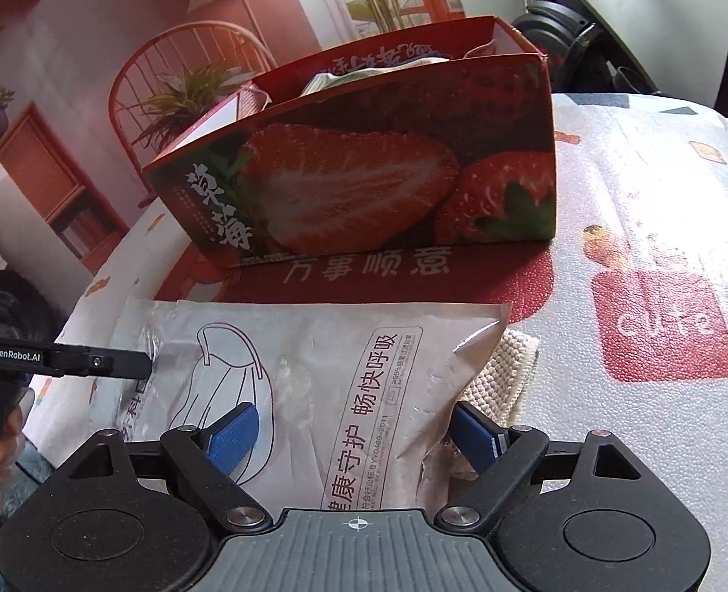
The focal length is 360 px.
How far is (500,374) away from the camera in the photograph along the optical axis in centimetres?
14.6

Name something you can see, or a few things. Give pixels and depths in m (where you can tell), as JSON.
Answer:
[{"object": "chair", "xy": [185, 65], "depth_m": 0.636}, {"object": "box", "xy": [371, 178], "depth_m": 0.227}, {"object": "cream knitted cloth", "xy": [503, 378], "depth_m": 0.144}, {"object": "table", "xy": [664, 202]}]

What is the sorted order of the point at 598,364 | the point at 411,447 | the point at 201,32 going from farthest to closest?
the point at 201,32, the point at 598,364, the point at 411,447

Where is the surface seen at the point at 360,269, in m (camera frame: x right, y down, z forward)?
(-0.002, -0.020, 0.275)

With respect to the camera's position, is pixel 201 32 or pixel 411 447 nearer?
pixel 411 447

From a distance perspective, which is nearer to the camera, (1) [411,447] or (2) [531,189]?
(1) [411,447]

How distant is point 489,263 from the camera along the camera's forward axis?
23.5cm

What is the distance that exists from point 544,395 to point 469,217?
12.5 centimetres

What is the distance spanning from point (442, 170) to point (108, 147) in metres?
0.873

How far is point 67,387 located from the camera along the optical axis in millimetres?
323

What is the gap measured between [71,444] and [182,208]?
25.9 centimetres

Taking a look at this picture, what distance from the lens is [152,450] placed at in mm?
73

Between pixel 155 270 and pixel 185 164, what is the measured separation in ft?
0.715

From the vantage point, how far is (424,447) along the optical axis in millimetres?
115

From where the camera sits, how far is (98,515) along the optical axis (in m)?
0.044

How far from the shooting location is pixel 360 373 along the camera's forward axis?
130mm

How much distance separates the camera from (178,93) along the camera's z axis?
0.673m

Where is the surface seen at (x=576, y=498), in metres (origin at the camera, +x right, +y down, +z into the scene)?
(0.041, 0.038, 0.053)
